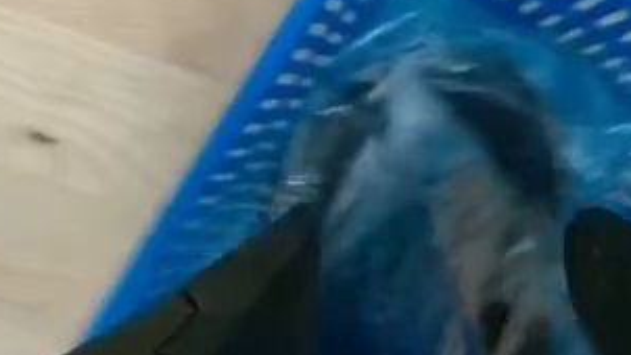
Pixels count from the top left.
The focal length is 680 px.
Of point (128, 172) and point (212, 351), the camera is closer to point (212, 351).
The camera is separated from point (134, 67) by 0.227 meters.
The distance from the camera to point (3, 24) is 0.227 meters.
